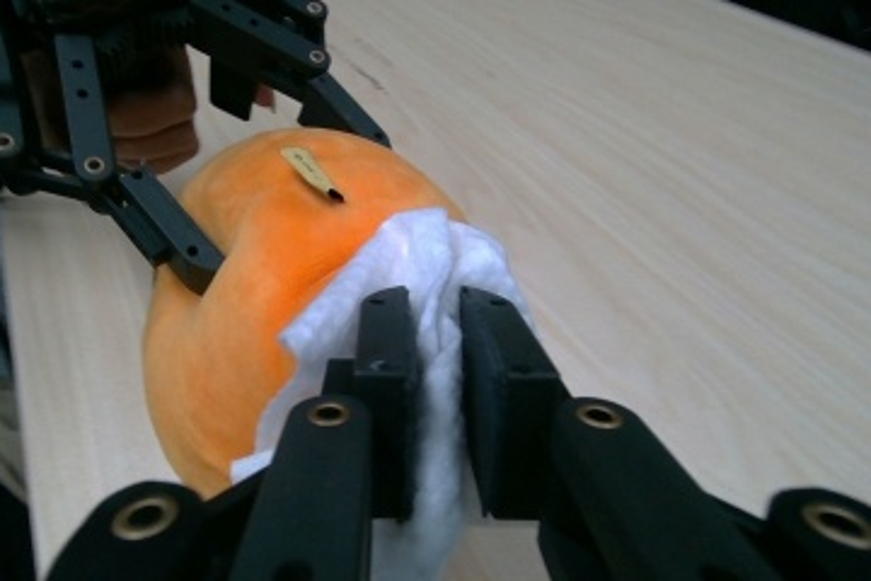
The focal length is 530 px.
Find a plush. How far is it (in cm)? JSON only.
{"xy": [289, 228], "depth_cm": 11.3}
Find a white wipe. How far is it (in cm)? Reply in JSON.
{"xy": [427, 255], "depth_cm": 10.3}
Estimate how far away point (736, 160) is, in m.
0.32
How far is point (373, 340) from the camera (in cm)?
7.9
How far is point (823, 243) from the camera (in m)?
0.27
